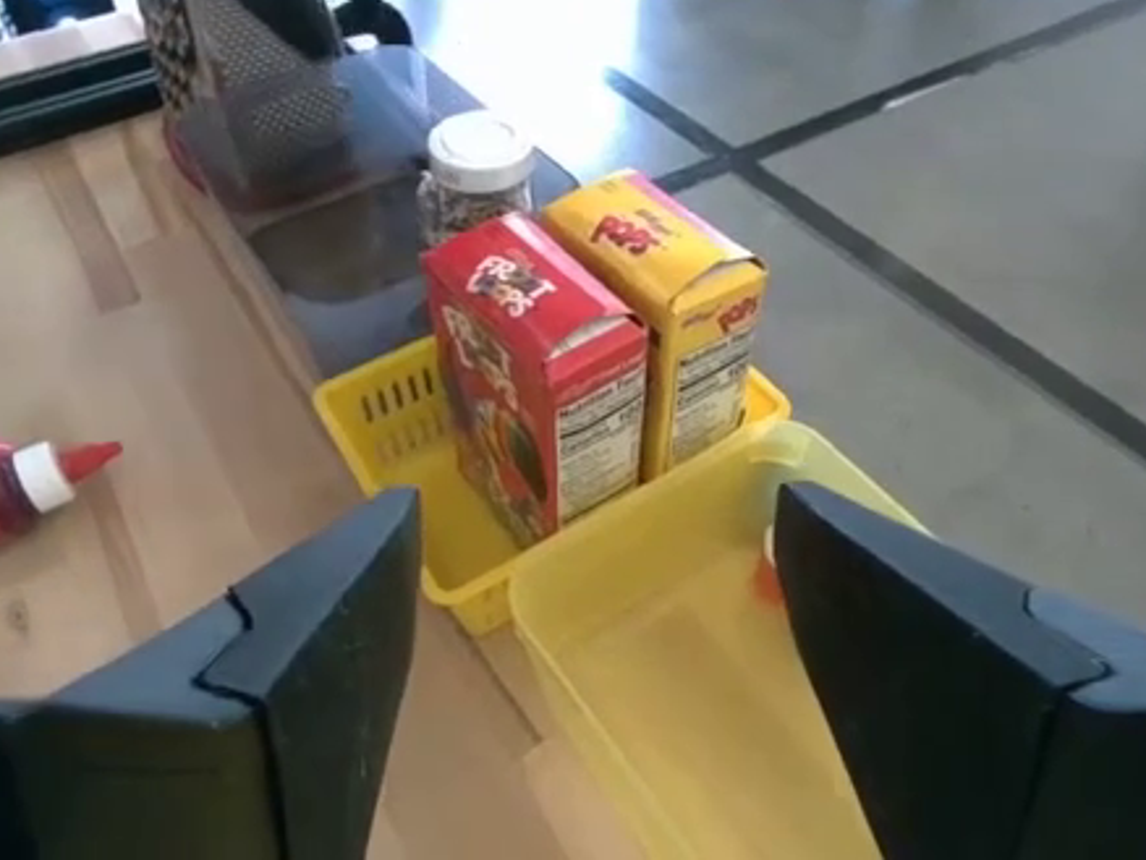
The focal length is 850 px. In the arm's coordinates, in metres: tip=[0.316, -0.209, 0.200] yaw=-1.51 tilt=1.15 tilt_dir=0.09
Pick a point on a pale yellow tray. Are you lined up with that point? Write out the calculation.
Pale yellow tray: at (673, 678)
Going straight down, the gripper lands: below the image
Gap right in the image ≈ 0.026 m
Gap up in the image ≈ 0.079 m
Image right, in the arm's axes = (cos(yaw), sin(yaw)) = (cos(-1.51), sin(-1.51)) = (0.061, -0.998)
Image up, in the arm's axes = (-sin(yaw), cos(yaw)) = (0.998, 0.061)
Move = gap right × image right + gap up × image up = 0.026 × (0.061, -0.998) + 0.079 × (0.998, 0.061) = (0.080, -0.021) m
Target = tip + move = (0.316, -0.209) + (0.080, -0.021) = (0.396, -0.230) m
Distance to move = √(0.080² + (-0.021)²) = 0.083 m
Lined up (within 0.02 m)? 0.083 ≥ 0.02, so no
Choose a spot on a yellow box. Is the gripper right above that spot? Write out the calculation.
Yellow box: at (673, 312)
Going straight down, the gripper lands: below the image
Gap right in the image ≈ 0.025 m
Gap up in the image ≈ 0.135 m
Image right, in the arm's axes = (cos(yaw), sin(yaw)) = (cos(-1.51), sin(-1.51)) = (0.061, -0.998)
Image up, in the arm's axes = (-sin(yaw), cos(yaw)) = (0.998, 0.061)
Move = gap right × image right + gap up × image up = 0.025 × (0.061, -0.998) + 0.135 × (0.998, 0.061) = (0.136, -0.017) m
Target = tip + move = (0.316, -0.209) + (0.136, -0.017) = (0.452, -0.226) m
Distance to move = √(0.136² + (-0.017)²) = 0.137 m
Lined up (within 0.02 m)? 0.137 ≥ 0.02, so no
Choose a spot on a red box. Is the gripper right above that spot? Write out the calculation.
Red box: at (548, 377)
Going straight down, the gripper lands: below the image
Gap right in the image ≈ -0.013 m
Gap up in the image ≈ 0.113 m
Image right, in the arm's axes = (cos(yaw), sin(yaw)) = (cos(-1.51), sin(-1.51)) = (0.061, -0.998)
Image up, in the arm's axes = (-sin(yaw), cos(yaw)) = (0.998, 0.061)
Move = gap right × image right + gap up × image up = -0.013 × (0.061, -0.998) + 0.113 × (0.998, 0.061) = (0.112, 0.020) m
Target = tip + move = (0.316, -0.209) + (0.112, 0.020) = (0.428, -0.189) m
Distance to move = √(0.112² + 0.020²) = 0.114 m
Lined up (within 0.02 m)? 0.114 ≥ 0.02, so no
